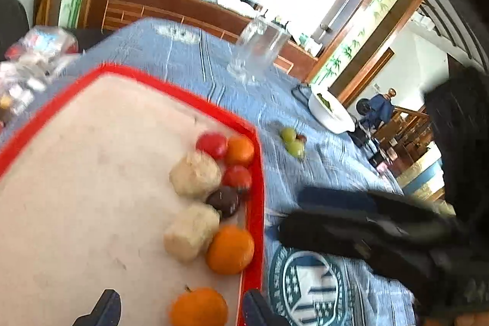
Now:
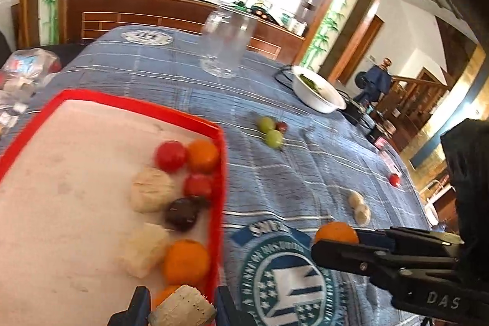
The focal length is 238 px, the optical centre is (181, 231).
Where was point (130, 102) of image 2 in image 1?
[172, 88]
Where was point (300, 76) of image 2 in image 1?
[318, 95]
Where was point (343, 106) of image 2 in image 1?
[352, 129]
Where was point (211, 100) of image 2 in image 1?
[241, 103]
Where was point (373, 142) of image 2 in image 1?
[375, 166]
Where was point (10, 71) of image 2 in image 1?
[28, 46]
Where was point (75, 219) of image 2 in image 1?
[114, 193]
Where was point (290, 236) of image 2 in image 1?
hidden
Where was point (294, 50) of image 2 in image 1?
[306, 69]
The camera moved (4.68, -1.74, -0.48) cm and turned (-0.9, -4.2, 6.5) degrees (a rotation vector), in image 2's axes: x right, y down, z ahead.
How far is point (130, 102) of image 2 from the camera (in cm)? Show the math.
Same point in image 1: (172, 88)
Lens distortion: too large to triangulate
Estimated depth ~ 23.9 cm
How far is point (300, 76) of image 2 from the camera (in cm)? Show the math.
Same point in image 1: (318, 95)
Lens distortion: too large to triangulate
Estimated depth ~ 39.8 cm
